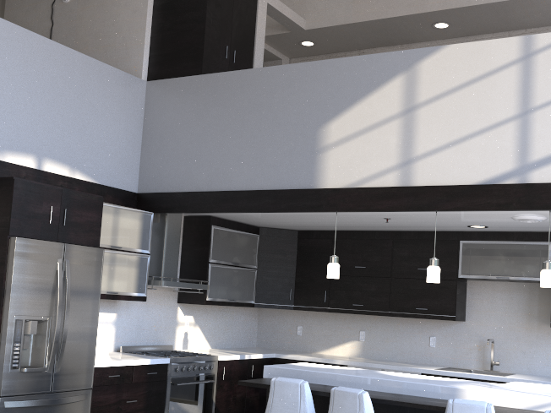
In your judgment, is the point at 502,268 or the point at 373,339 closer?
the point at 502,268

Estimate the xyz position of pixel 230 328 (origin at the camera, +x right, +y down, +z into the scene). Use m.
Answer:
(-0.52, 1.40, 8.56)

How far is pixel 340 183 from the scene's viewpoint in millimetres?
6115

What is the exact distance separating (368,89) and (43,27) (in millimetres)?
4003

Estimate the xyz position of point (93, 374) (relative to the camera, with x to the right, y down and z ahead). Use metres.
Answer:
(-1.41, 1.30, 5.78)

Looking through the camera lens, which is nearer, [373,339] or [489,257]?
[489,257]

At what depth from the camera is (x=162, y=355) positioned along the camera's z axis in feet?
22.3

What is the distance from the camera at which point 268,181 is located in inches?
255

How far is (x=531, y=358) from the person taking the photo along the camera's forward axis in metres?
7.34

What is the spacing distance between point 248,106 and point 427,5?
2.59 metres

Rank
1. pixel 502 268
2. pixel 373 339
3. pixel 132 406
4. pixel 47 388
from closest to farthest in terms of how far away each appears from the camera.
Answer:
1. pixel 47 388
2. pixel 132 406
3. pixel 502 268
4. pixel 373 339

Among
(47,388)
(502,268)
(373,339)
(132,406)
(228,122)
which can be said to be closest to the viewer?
(47,388)

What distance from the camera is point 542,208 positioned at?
5.23 meters

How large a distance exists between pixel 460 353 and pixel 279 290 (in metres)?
2.11

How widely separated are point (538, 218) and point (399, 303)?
6.80 feet

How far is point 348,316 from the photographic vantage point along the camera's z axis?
27.7ft

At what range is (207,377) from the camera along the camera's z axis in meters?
7.05

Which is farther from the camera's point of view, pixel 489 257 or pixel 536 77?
pixel 489 257

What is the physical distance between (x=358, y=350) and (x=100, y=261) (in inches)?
140

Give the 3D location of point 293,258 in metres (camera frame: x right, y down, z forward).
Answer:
(0.21, 0.59, 8.52)

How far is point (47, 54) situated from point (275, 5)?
283 centimetres

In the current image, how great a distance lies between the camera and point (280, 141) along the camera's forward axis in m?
6.48

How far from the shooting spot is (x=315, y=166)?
6259 mm
